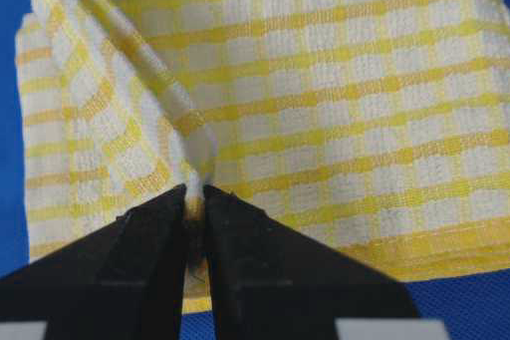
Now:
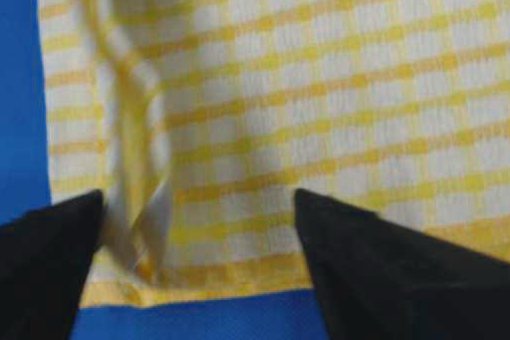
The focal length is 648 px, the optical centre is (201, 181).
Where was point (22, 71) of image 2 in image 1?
out of view
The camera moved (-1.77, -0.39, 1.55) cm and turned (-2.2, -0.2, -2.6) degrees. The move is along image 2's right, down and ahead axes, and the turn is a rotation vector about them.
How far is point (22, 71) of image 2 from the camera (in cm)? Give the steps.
Same point in image 1: out of view, so can't triangulate
Depth by eye ~ 24.4 cm
